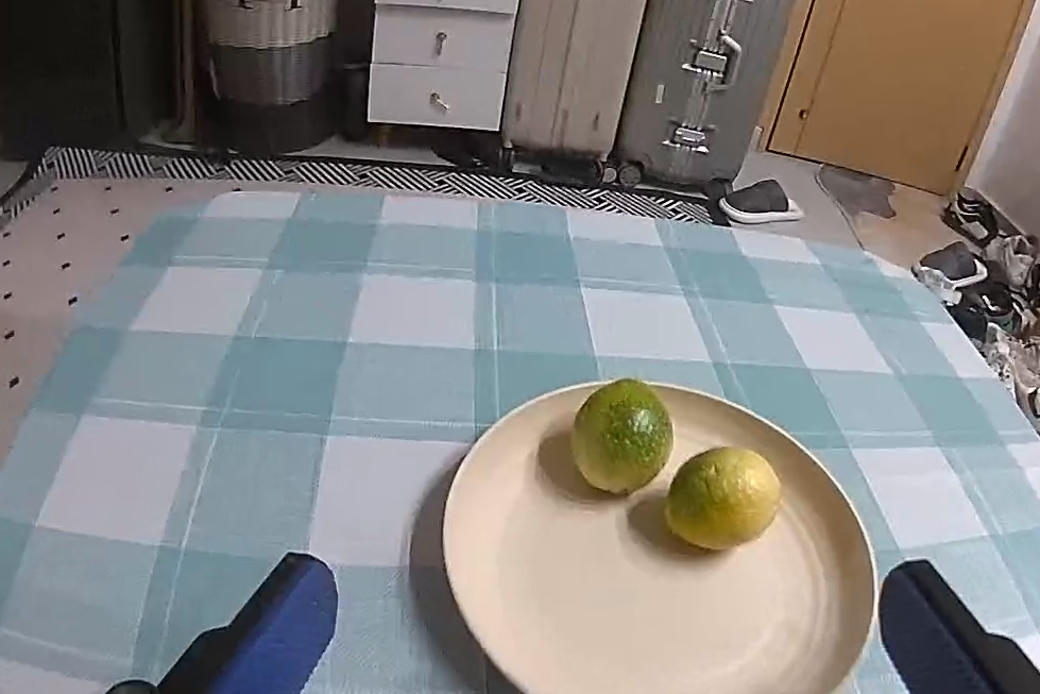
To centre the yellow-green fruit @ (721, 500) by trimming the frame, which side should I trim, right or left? left
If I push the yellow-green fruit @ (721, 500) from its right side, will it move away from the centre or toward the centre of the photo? toward the centre
